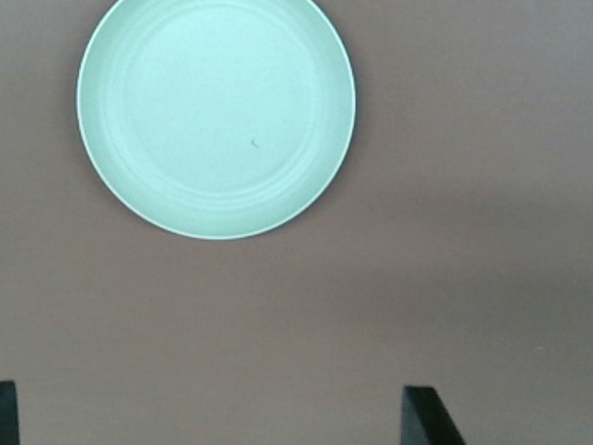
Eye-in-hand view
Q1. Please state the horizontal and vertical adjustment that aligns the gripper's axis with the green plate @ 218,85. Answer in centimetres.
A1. Left 1.9 centimetres, up 8.0 centimetres.

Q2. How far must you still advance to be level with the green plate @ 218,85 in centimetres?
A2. 39.7 centimetres.

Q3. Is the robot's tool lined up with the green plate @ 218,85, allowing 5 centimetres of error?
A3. No.

